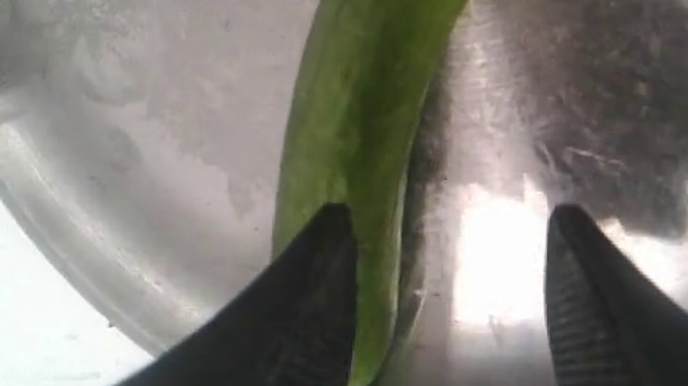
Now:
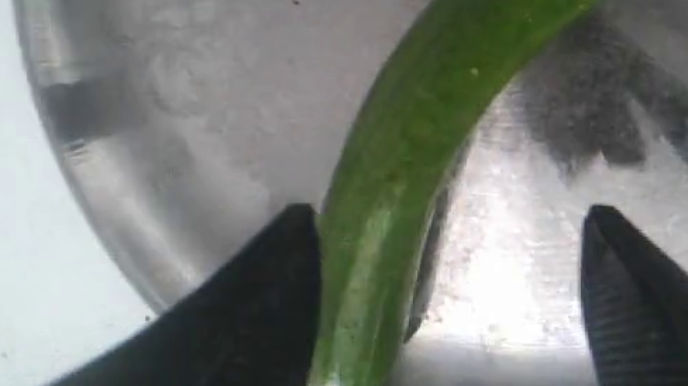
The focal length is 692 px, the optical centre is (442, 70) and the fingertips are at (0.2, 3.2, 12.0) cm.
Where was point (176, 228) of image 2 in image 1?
[130, 228]
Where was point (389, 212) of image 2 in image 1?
[346, 175]
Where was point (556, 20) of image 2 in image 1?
out of view
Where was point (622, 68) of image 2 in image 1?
out of view
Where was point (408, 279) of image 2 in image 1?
[387, 251]
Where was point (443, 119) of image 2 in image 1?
[389, 58]
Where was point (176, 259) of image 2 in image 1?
[132, 263]
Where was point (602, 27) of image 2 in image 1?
out of view
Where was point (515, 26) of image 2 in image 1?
out of view
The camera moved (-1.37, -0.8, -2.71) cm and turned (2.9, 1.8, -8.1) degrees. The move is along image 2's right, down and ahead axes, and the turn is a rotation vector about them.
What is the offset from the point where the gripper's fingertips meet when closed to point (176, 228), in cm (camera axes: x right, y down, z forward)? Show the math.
Same point in image 1: (130, 228)
Lens distortion: small
Without the rotation = (130, 228) rotated by (-2.9, -1.8, 8.1) degrees = (77, 219)
Parallax in x = 77 − 176 = -99 px
Pixels from centre = 77 − 442 = -365 px
Depth = (focal length × move right − pixels from centre × move ahead) ÷ parallax = (692 × (-1.37) − (-365) × (-2.71)) ÷ (-99) = (-948.04 − 989.15) ÷ (-99) = -1937.19 ÷ (-99) = 19.6 cm
Right of the camera = (x − centre x) × depth ÷ focal length = (176 − 442) × 19.6 ÷ 692 = -7.5 cm
Down from the camera = (y − centre y) × depth ÷ focal length = (228 − 70) × 19.6 ÷ 692 = 4.5 cm
From the fingertips = (right, down, depth) − fingertips = (-7.5, 4.5, 19.6) − (0.2, 3.2, 12.0) = (-7.7, 1.3, 7.6) cm
Between the fingers? no
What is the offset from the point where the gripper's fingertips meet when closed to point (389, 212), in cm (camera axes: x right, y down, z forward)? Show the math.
Same point in image 1: (346, 175)
Lens distortion: small
Without the rotation = (346, 175) rotated by (-2.9, -1.8, 8.1) degrees = (306, 195)
Parallax in x = 306 − 389 = -83 px
Pixels from centre = 306 − 442 = -136 px
Depth = (focal length × move right − pixels from centre × move ahead) ÷ parallax = (692 × (-1.37) − (-136) × (-2.71)) ÷ (-83) = (-948.04 − 368.56) ÷ (-83) = -1316.6 ÷ (-83) = 15.9 cm
Right of the camera = (x − centre x) × depth ÷ focal length = (389 − 442) × 15.9 ÷ 692 = -1.2 cm
Down from the camera = (y − centre y) × depth ÷ focal length = (212 − 70) × 15.9 ÷ 692 = 3.3 cm
From the fingertips = (right, down, depth) − fingertips = (-1.2, 3.3, 15.9) − (0.2, 3.2, 12.0) = (-1.4, 0.1, 3.9) cm
Between the fingers? no
